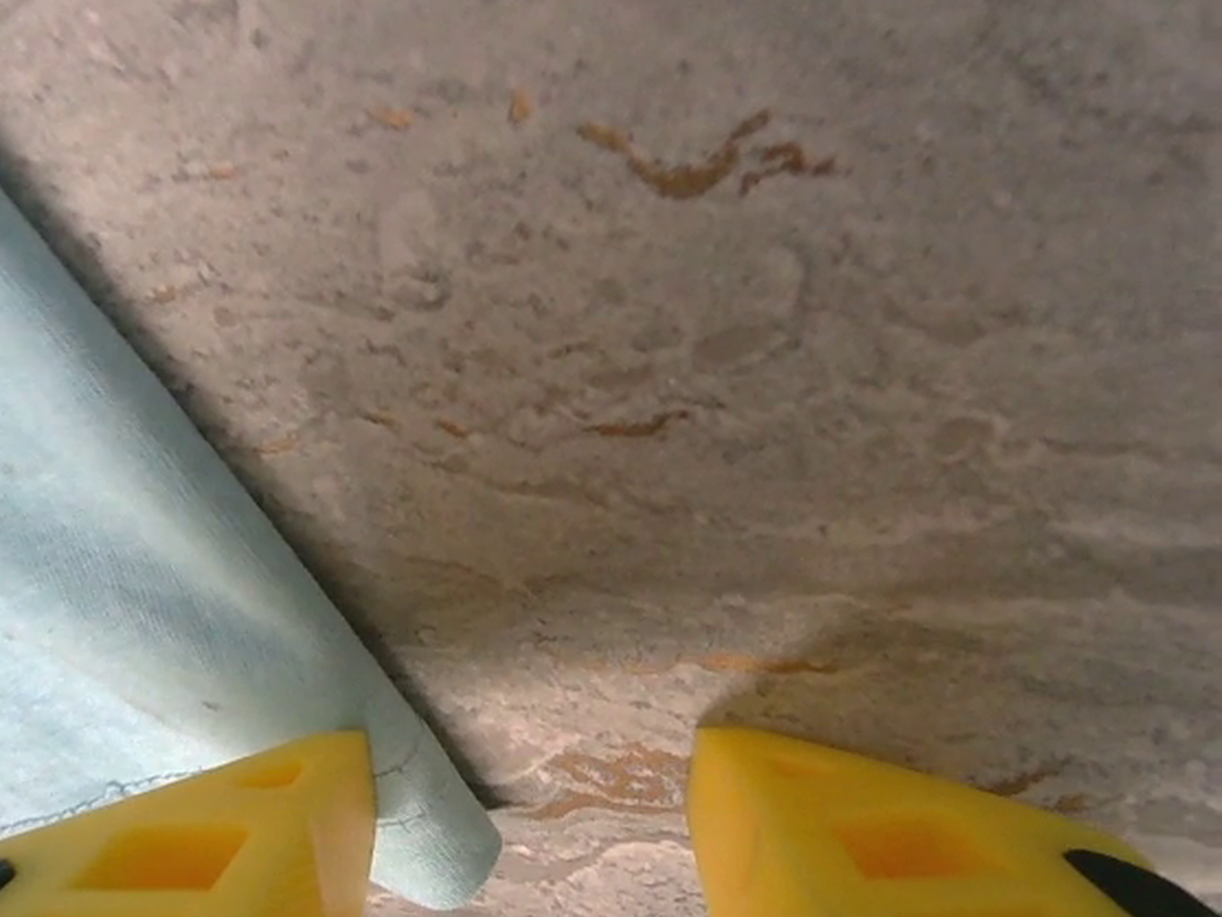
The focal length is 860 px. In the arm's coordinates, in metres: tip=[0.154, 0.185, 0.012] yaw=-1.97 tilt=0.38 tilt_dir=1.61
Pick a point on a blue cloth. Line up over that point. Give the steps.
Blue cloth: at (69, 621)
Spot straight below the gripper: (543, 738)
Gap right in the image ≈ -0.050 m
Gap up in the image ≈ 0.015 m
Image right, in the arm's axes = (cos(yaw), sin(yaw)) = (cos(-1.97), sin(-1.97)) = (-0.389, -0.921)
Image up, in the arm's axes = (-sin(yaw), cos(yaw)) = (0.921, -0.389)
Move = gap right × image right + gap up × image up = -0.050 × (-0.389, -0.921) + 0.015 × (0.921, -0.389) = (0.033, 0.040) m
Target = tip + move = (0.154, 0.185) + (0.033, 0.040) = (0.187, 0.225) m
Distance to move = √(0.033² + 0.040²) = 0.052 m
Lined up before moving (within 0.02 m)? 0.052 ≥ 0.02, so no
